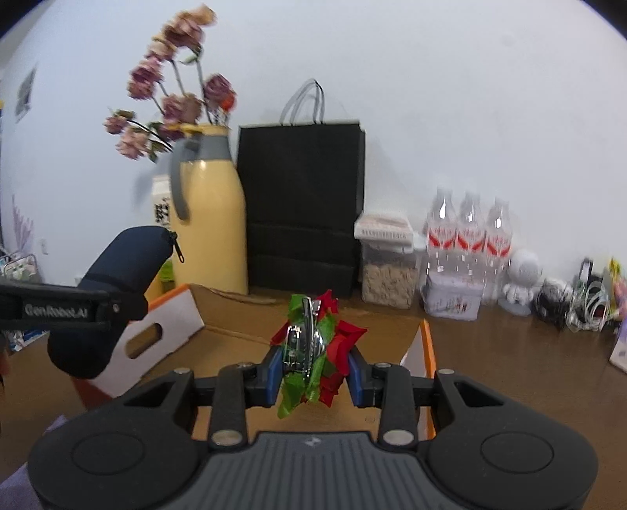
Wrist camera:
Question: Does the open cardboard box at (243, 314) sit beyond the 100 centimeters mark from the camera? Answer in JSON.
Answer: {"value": false}

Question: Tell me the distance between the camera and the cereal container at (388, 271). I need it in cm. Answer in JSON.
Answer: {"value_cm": 50}

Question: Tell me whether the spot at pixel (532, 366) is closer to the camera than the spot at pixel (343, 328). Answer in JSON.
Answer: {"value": false}

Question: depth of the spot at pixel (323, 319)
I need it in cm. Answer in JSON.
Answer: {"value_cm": 13}

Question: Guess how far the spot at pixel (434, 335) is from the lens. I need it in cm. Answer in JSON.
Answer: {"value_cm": 43}

